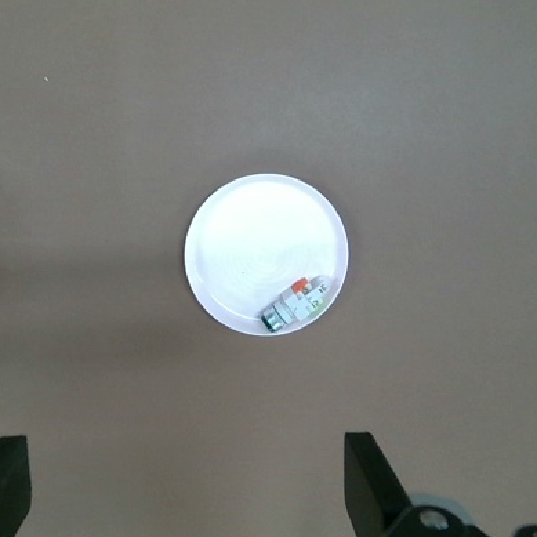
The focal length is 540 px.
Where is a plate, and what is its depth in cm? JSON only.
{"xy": [267, 232], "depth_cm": 61.0}
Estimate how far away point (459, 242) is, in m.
0.610
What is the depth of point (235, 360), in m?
0.634
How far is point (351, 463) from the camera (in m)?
0.138
